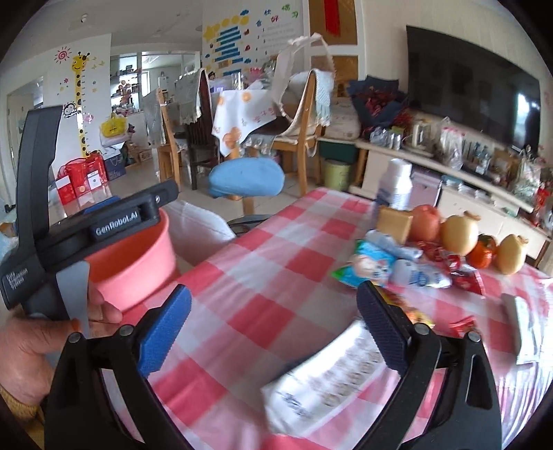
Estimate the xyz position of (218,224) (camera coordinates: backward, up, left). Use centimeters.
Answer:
(-37.4, 0.4, 9.8)

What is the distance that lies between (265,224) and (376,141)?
1.15 metres

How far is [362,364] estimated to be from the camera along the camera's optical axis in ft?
0.47

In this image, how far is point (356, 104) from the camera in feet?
3.86

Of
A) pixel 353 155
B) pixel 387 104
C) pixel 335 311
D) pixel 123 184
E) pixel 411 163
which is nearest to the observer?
pixel 335 311

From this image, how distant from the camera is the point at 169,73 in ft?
12.48

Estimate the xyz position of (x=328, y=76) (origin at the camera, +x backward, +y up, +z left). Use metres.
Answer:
(-1.160, 1.031, -0.382)

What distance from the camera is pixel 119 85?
96.28 inches

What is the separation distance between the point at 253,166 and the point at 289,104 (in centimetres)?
88.1

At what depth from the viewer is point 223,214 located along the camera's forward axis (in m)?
1.36

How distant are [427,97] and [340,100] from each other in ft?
2.21

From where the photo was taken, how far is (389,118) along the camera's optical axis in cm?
115.1

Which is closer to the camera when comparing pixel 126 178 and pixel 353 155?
pixel 353 155

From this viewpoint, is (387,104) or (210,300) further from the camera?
(387,104)

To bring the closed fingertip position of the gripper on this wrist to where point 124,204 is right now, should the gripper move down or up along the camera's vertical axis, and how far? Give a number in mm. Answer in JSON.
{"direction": "up", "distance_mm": 49}

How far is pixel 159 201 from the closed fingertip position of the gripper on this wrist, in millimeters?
107

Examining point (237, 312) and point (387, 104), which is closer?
point (237, 312)

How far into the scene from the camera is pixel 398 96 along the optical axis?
1072mm

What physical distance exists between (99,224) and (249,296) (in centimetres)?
19.2

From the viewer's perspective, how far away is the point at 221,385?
150 mm

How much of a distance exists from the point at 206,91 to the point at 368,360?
1.42 m

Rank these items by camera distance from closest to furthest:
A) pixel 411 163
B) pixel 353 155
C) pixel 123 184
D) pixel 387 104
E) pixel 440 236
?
pixel 440 236, pixel 387 104, pixel 411 163, pixel 353 155, pixel 123 184

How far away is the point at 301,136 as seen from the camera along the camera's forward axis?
125.6 centimetres

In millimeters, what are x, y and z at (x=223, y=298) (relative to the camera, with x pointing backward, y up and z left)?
(-242, -87, 61)

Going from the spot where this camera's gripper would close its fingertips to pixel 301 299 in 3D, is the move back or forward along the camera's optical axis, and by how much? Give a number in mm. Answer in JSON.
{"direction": "forward", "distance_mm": 111}

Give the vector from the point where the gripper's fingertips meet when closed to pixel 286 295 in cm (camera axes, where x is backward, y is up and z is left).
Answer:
(-11.8, -4.7, -1.4)

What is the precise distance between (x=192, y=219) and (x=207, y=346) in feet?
0.86
